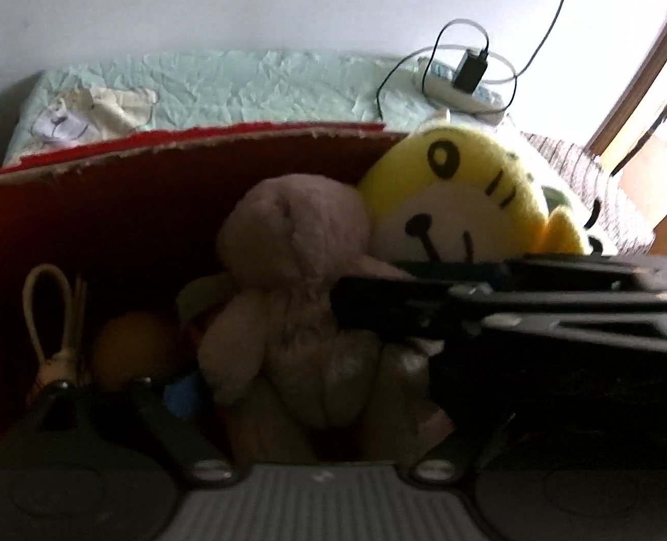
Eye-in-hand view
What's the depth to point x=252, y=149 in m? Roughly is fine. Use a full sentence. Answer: From the lens, point x=252, y=149 is about 0.16 m away.
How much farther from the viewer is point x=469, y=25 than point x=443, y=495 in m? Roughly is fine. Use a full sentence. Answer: The additional distance from the camera to point x=469, y=25, beyond point x=443, y=495, is 0.55 m.
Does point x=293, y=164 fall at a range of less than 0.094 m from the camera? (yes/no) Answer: no
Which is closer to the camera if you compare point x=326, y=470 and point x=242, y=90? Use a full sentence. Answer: Between point x=242, y=90 and point x=326, y=470, the nearer to the camera turns out to be point x=326, y=470.
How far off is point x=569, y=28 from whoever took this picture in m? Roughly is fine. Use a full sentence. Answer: Along the camera's viewing axis, point x=569, y=28 is 0.67 m out.
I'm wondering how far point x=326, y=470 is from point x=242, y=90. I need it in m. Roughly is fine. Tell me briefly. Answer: Straight-line distance, point x=242, y=90 to point x=326, y=470: 0.46 m.
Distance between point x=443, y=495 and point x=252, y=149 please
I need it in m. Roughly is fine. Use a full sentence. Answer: Going straight from point x=443, y=495 to point x=252, y=149 covers 0.15 m.
